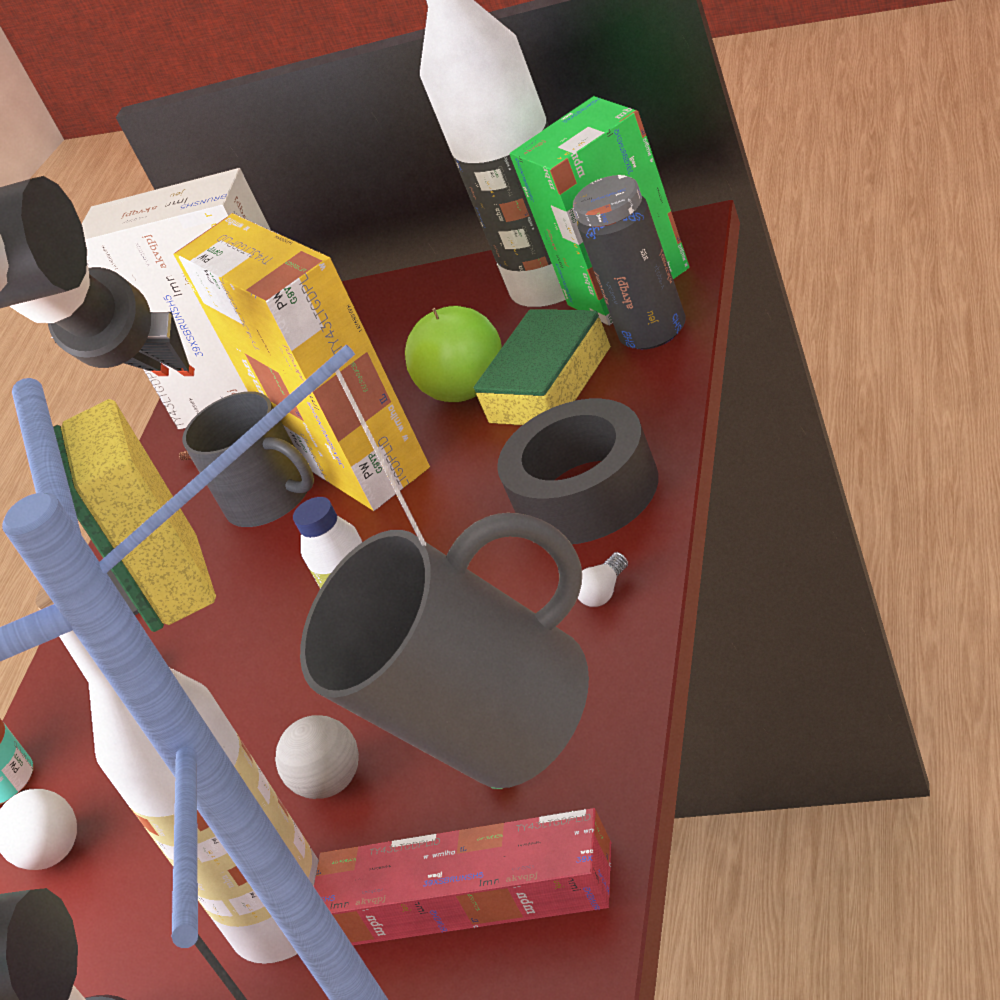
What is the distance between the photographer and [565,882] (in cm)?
103.6

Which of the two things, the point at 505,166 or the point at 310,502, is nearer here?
the point at 310,502

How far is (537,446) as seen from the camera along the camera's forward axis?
4.465 ft

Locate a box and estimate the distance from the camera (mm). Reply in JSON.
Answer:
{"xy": [288, 338], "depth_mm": 1329}

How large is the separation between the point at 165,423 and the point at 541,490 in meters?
0.504

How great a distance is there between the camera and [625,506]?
130.5cm

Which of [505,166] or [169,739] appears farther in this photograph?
[505,166]

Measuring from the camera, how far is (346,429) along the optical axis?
1391 millimetres

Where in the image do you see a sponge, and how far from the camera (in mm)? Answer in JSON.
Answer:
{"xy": [542, 364], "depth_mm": 1441}

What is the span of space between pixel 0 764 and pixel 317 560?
283 millimetres

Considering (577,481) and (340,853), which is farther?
(577,481)

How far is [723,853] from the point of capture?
2.248 metres

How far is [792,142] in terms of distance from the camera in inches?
139.01

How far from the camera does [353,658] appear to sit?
2.461 feet

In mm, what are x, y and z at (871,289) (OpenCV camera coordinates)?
(654, -370, 3061)

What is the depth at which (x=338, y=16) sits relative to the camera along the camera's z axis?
14.119 feet

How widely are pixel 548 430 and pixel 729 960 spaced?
1.009 m

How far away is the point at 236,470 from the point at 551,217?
343mm

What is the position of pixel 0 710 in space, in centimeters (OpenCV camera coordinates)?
(-86.3, 36.4, 300.4)
